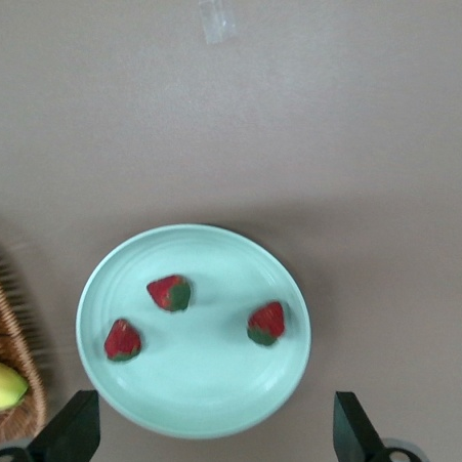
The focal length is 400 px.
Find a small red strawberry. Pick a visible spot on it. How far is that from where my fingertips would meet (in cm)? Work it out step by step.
Where the fingertips would meet: pixel (217, 400), depth ~ 16.4 cm
Small red strawberry: pixel (265, 328), depth ~ 33.5 cm
Ahead = object depth - fingertip depth = 33.5 - 16.4 = 17.1 cm
Right of the fingertips ~ 3.0 cm
Down from the fingertips ~ 0.4 cm
Distance = sqrt(ahead**2 + right**2 + down**2) = sqrt(17.1**2 + 3.0**2 + 0.4**2) = 17.4 cm
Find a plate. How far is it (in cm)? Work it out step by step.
Pixel: (200, 381)
Opposite edges: (77, 331), (309, 331)
Span in pixels = 309 - 77 = 232 px
Physical span ~ 19.8 cm
Distance = focal length * physical span / span in pixels = 400 * 19.8 / 232 = 34.1 cm
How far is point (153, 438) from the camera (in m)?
0.396
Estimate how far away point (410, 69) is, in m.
0.304
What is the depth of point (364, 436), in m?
0.117
